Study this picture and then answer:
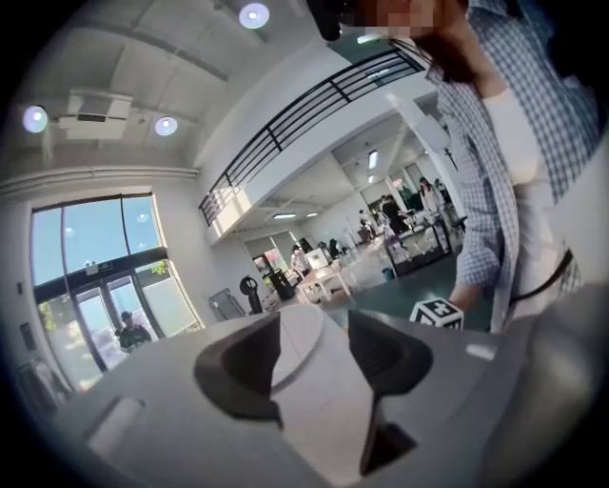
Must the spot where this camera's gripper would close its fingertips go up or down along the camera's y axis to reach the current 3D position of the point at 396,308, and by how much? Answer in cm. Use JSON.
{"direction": "down", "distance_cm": 69.3}

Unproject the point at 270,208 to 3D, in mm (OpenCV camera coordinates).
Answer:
(-946, -817, 3314)

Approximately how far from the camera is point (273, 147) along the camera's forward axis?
235.2cm

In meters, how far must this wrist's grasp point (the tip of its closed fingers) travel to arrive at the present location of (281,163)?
2.625

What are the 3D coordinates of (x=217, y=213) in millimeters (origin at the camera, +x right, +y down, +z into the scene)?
(-2348, -717, 3222)

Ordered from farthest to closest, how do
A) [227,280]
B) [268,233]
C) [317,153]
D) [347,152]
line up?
[268,233]
[227,280]
[347,152]
[317,153]

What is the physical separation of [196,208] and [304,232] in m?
3.865

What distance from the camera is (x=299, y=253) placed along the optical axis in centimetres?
365.2

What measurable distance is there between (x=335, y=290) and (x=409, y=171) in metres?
4.729

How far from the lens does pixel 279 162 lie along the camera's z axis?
7.449ft

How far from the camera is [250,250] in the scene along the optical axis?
4396 millimetres

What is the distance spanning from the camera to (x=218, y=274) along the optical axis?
3186mm

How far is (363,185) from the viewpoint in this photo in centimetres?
475.9

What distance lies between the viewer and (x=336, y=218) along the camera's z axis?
537.6cm

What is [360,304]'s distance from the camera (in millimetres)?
1920

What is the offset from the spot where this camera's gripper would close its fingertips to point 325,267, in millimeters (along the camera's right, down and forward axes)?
(320, 470, 2835)

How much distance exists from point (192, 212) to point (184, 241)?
87.3 centimetres

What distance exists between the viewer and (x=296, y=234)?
571.2 centimetres

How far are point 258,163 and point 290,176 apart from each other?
31.84 inches

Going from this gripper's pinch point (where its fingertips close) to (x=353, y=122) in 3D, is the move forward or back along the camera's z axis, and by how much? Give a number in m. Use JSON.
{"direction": "forward", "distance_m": 1.636}

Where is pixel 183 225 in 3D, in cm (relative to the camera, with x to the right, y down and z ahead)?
(-307.1, -40.8, 278.4)

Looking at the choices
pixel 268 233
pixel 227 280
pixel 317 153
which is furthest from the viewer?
pixel 268 233

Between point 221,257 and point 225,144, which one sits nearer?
point 225,144

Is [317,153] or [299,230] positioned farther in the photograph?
[299,230]

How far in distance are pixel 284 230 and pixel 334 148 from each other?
12.731 feet

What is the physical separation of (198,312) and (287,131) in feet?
13.320
